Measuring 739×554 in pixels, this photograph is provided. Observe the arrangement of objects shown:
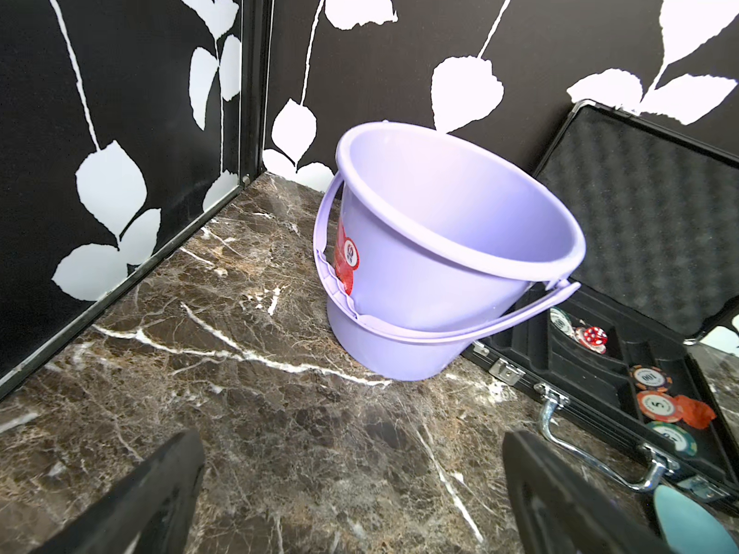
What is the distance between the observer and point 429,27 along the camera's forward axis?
0.41 metres

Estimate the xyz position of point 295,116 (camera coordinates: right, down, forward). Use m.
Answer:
(-0.123, -0.249, 0.501)

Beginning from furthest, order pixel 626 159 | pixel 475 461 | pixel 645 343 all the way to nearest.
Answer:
pixel 645 343 > pixel 626 159 > pixel 475 461

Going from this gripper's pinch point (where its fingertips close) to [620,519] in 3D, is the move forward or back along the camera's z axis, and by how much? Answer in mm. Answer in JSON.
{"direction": "back", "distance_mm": 32}

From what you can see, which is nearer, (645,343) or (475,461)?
(475,461)

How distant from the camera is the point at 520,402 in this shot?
35.6 centimetres

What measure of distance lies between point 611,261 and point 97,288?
0.66 meters

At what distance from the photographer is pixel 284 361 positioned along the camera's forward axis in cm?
29.9

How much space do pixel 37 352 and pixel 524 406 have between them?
49.3 cm

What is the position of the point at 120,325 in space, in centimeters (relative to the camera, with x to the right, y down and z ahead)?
(-22.8, 4.1, 27.1)

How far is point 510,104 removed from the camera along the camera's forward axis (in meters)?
0.44

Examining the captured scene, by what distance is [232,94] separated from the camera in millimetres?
447

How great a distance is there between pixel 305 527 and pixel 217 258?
0.27m

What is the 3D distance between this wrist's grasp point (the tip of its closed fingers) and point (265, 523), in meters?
0.17

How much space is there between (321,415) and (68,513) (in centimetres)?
17.2

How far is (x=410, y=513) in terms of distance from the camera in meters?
0.25

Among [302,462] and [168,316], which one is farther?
[168,316]

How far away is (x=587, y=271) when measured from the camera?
484 mm

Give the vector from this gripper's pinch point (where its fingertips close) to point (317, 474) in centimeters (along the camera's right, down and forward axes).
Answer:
(-3.5, 9.6, 14.8)

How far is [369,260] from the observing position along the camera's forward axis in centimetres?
22.9

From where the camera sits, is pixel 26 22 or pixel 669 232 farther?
pixel 669 232

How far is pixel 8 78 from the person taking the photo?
19.1 cm

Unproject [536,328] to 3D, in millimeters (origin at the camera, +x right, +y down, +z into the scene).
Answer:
(214, 62, 420)

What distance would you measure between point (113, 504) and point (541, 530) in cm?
10.2

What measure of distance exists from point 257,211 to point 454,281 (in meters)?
0.34

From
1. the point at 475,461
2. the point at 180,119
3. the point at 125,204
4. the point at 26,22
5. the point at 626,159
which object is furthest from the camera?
the point at 626,159

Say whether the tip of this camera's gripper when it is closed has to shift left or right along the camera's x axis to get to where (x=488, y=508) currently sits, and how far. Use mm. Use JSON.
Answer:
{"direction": "right", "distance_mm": 104}
